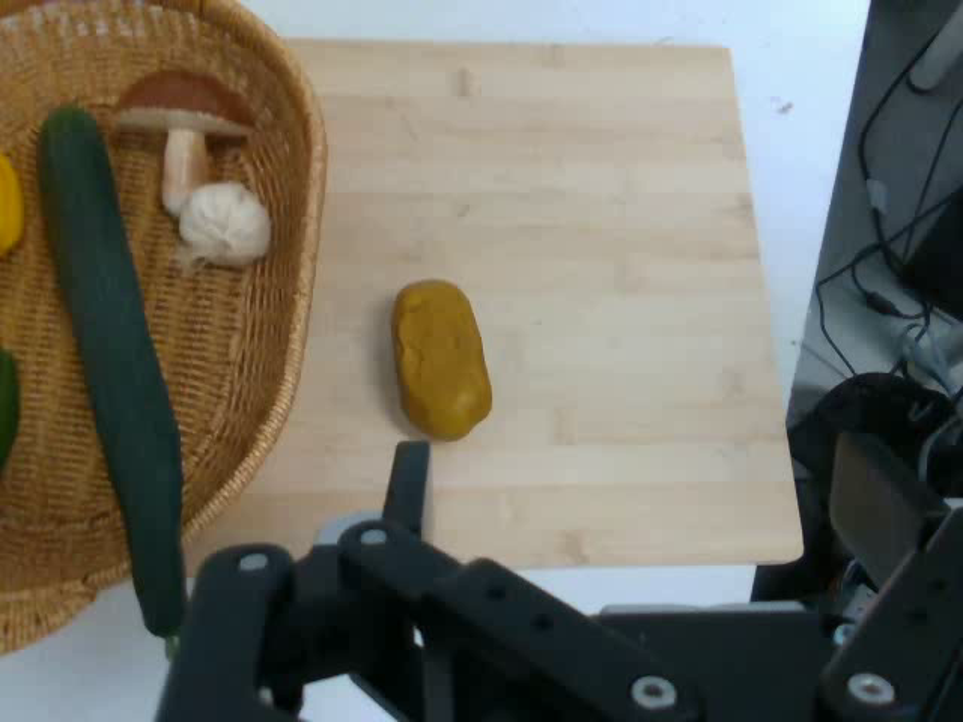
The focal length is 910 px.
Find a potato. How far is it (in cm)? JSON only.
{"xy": [440, 361], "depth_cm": 49.3}
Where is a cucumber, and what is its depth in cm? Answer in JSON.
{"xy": [112, 361], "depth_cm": 45.9}
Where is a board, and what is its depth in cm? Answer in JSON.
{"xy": [632, 301], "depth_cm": 56.9}
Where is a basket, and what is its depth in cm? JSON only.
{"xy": [295, 224], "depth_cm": 53.2}
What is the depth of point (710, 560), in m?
0.518
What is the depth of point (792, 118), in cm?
62.9
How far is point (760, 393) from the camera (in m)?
0.556
